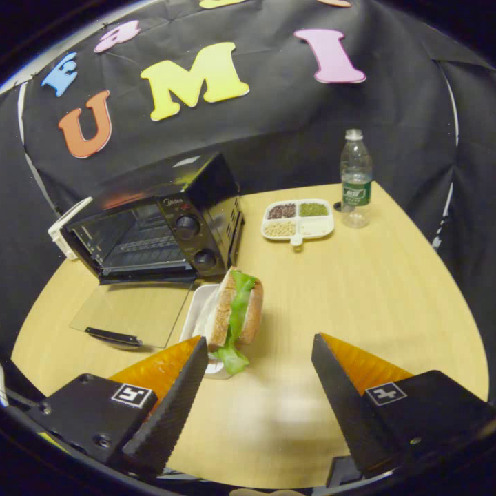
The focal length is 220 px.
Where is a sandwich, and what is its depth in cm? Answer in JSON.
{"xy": [229, 319], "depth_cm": 19.3}
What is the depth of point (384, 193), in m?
0.505
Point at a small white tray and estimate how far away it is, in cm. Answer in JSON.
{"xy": [315, 226], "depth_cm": 44.6}
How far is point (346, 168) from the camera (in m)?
0.353
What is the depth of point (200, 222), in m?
0.316
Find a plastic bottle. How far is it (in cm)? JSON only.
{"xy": [355, 153], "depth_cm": 32.7}
